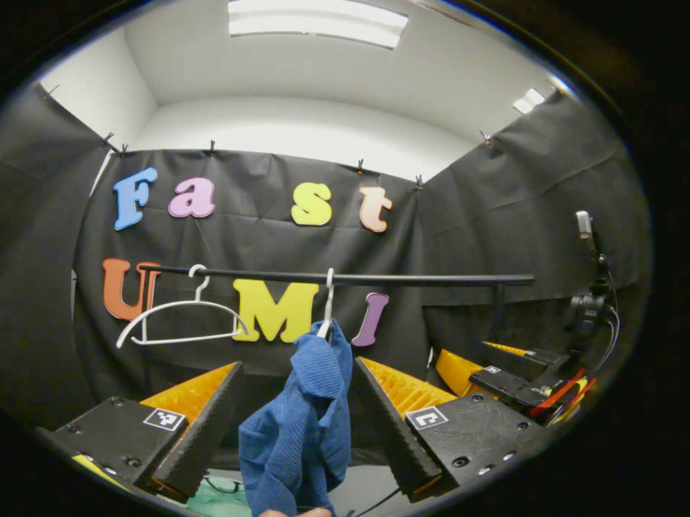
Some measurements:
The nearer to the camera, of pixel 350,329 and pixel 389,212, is pixel 350,329.
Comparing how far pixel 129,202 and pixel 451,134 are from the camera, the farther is pixel 451,134.
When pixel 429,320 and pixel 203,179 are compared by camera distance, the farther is pixel 429,320.
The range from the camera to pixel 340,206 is 999mm.
